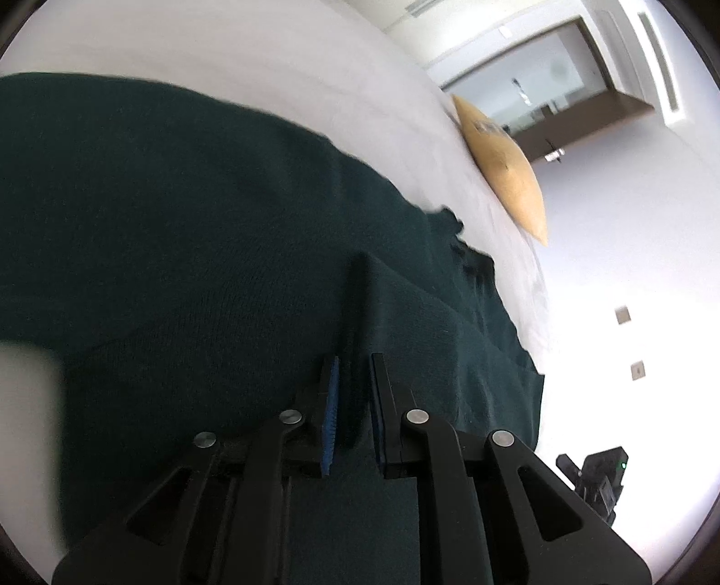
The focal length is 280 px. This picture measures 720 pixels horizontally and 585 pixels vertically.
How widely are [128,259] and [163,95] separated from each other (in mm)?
127

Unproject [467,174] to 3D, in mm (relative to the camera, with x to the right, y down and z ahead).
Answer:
(241, -261, 558)

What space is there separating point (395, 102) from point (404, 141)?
0.426 feet

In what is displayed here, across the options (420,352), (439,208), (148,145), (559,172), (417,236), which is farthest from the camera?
(559,172)

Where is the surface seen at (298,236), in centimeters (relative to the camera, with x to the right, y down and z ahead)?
(-3.7, -3.3, 16.3)

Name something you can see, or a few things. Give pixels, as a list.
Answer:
- white bed (252,56)

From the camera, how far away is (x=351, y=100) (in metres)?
0.291

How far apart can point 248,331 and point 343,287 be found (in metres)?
0.064

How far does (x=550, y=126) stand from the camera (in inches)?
82.13

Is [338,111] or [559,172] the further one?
[559,172]

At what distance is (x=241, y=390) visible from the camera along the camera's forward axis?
0.391 feet

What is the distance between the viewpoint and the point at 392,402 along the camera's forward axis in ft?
0.306

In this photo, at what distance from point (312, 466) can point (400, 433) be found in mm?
28

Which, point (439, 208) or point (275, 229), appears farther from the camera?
point (439, 208)

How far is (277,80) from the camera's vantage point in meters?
0.204

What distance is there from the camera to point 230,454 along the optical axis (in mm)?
66

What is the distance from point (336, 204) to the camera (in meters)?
0.194

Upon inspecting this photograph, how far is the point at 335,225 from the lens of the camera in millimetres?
185
